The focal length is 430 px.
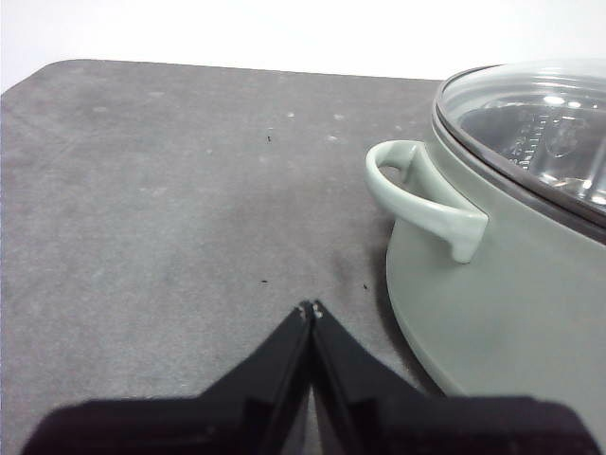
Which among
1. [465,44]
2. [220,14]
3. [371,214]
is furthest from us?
[465,44]

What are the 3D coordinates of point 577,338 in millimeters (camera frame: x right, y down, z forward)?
(96, 40, 156)

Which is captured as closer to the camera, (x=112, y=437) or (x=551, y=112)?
(x=112, y=437)

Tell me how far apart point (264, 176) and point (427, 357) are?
0.263 metres

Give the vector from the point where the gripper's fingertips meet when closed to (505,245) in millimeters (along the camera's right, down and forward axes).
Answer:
(75, -23, 45)

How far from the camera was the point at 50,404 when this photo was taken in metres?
0.222

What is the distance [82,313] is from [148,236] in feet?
0.275

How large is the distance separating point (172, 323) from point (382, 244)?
6.86 inches

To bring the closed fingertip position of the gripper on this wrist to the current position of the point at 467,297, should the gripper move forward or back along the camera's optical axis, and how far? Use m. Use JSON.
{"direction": "forward", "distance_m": 0.066}

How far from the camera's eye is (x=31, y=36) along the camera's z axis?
689 mm

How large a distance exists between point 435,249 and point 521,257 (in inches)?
1.67

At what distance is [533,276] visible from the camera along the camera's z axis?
162 mm

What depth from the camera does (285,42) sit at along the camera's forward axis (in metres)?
0.722

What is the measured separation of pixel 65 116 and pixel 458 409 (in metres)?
0.577

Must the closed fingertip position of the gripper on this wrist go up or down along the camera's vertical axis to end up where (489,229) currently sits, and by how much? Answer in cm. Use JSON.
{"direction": "up", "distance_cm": 2.9}

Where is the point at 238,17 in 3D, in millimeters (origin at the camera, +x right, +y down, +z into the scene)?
(-116, -339, 695)

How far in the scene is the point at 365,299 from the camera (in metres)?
0.302

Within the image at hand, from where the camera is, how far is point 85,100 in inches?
21.99

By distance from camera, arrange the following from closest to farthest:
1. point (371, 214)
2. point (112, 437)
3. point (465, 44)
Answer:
point (112, 437)
point (371, 214)
point (465, 44)

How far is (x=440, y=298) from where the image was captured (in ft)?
0.672

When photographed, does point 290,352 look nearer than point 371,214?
Yes

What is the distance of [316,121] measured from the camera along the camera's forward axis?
56.3 cm

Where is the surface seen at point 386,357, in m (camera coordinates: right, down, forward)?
(0.047, 0.079, 0.262)

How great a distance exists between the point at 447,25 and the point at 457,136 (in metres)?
0.624

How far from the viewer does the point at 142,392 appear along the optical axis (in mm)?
231

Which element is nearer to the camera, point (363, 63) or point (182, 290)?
point (182, 290)

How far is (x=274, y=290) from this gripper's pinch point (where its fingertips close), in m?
0.181
